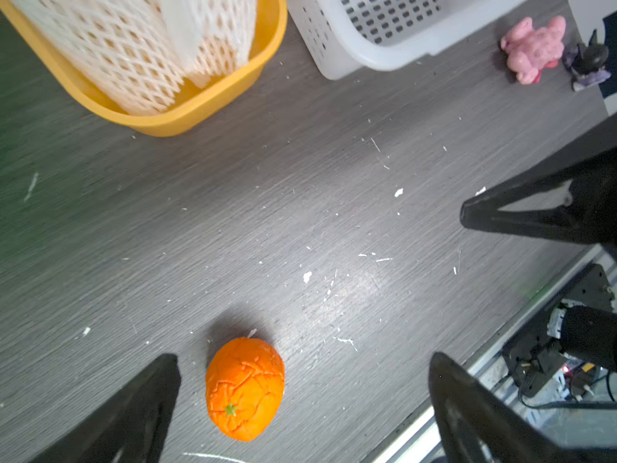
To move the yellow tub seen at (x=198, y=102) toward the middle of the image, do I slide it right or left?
Right.

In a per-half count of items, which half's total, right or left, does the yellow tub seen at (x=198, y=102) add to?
Left.

